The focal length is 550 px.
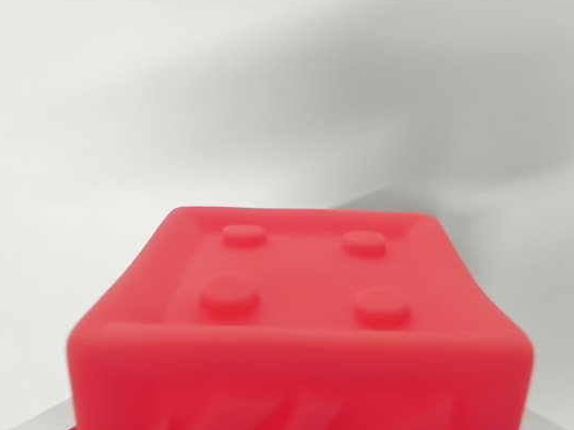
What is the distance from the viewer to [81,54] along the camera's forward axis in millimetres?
229

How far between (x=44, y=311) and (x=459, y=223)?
19.7cm

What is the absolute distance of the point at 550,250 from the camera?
24.5cm

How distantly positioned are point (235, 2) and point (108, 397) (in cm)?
18.7

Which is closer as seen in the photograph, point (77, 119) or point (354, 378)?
point (354, 378)

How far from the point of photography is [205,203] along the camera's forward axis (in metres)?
0.24

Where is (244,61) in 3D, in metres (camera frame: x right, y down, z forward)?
(-0.017, -0.063, 0.227)

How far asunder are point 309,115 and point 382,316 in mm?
171

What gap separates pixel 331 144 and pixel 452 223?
65 millimetres

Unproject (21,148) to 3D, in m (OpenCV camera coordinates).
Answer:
(-0.114, -0.029, 0.241)

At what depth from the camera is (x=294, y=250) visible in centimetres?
9.2

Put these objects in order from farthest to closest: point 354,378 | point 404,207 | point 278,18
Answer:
point 404,207 → point 278,18 → point 354,378

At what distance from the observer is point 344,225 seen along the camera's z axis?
0.332ft

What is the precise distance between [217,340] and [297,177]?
0.18m

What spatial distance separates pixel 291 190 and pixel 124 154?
7.4cm

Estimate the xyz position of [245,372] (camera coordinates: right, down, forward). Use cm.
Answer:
(-0.5, 1.9, 6.6)

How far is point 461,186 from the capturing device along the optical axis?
9.36 inches

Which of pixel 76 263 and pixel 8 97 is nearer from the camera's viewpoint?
pixel 8 97

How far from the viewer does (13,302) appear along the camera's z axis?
26.3 cm

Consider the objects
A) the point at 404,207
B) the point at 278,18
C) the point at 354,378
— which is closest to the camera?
the point at 354,378

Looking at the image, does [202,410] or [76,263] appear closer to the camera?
[202,410]

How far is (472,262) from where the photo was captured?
0.813ft

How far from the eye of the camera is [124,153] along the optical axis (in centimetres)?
24.0
